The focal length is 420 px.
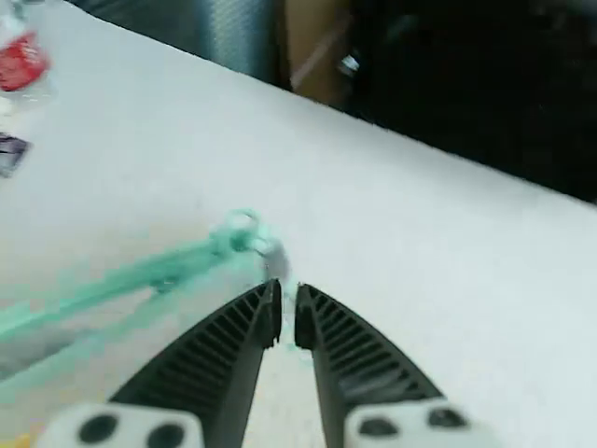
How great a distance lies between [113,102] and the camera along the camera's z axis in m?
0.51

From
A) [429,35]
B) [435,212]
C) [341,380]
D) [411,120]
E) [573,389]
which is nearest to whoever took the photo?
[341,380]

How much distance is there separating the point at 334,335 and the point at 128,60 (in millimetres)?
570

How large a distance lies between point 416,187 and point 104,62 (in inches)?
17.10

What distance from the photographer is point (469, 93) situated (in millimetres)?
572

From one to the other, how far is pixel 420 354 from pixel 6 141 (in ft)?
1.55

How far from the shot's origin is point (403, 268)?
0.40 metres

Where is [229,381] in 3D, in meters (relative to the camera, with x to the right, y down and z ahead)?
(-0.017, 0.034, 0.091)

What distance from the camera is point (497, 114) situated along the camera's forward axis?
22.86 inches

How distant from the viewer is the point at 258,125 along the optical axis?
0.51 meters

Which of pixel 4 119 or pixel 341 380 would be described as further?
pixel 4 119

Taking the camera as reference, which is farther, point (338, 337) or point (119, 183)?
point (119, 183)

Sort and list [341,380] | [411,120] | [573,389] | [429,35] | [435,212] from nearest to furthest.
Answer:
[341,380]
[573,389]
[435,212]
[429,35]
[411,120]

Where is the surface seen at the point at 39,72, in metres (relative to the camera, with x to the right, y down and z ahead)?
(-0.296, -0.167, 0.462)

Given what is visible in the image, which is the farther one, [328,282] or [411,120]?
[411,120]

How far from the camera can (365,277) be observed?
39.6 centimetres

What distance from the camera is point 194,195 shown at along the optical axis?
442mm

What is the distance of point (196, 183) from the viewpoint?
451 millimetres

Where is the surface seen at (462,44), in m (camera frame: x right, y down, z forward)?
(0.183, -0.215, 0.504)

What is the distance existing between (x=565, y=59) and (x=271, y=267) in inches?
15.01

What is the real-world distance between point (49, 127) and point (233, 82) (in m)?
0.22

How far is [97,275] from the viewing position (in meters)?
0.38

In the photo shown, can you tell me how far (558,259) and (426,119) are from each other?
0.31 meters
